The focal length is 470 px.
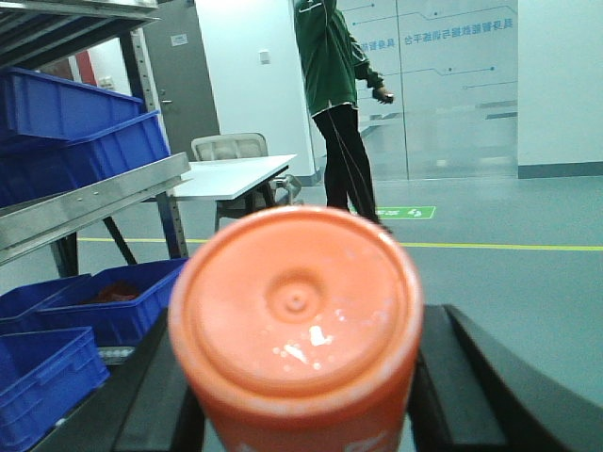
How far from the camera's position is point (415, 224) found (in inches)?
143.43

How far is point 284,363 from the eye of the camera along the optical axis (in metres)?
0.075

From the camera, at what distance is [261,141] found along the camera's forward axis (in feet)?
9.862

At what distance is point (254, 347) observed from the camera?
77 mm

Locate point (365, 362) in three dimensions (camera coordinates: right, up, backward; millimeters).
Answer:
(11, -24, -75)

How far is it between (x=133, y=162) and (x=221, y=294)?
4.401 feet

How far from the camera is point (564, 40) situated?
3933mm

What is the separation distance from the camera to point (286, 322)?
0.080 metres

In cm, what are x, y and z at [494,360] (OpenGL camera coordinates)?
(3.4, -2.7, -8.2)

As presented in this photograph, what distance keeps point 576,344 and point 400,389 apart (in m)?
2.309

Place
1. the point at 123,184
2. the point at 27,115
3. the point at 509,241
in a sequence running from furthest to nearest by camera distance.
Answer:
the point at 509,241 > the point at 123,184 > the point at 27,115

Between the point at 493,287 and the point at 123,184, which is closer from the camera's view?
the point at 123,184

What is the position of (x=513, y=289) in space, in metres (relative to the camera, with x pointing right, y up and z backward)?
(1.155, -0.431, -2.520)

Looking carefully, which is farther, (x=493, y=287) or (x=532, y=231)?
(x=532, y=231)

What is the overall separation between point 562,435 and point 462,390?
0.065 ft

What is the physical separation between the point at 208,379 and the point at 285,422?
14 mm

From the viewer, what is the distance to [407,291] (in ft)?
0.271

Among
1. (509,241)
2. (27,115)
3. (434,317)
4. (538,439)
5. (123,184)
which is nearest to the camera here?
(538,439)

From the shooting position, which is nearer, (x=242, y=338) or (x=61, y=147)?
(x=242, y=338)

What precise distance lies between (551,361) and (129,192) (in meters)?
1.756

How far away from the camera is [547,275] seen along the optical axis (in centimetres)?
261.8

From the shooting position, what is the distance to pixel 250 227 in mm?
92

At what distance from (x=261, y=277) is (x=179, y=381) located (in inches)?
0.95
